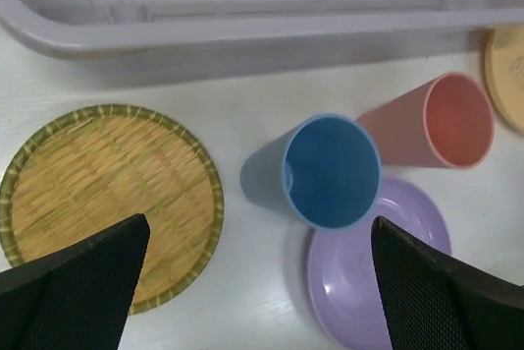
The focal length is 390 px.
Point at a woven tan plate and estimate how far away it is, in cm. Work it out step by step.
Position in the image: (103, 164)
Edges: (12, 160), (217, 242)
Apparent size = sqrt((217 - 12)^2 + (242 - 160)^2) = 221 px
Real size ≈ 17.7 cm
Depth = focal length * real size / apparent size = 390 * 17.7 / 221 = 31.2 cm
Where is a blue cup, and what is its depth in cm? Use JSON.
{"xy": [317, 176], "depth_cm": 36.8}
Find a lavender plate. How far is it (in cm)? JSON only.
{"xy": [343, 289], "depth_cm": 43.1}
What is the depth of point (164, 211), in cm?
34.9
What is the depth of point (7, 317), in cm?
7.1
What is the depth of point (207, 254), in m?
0.351
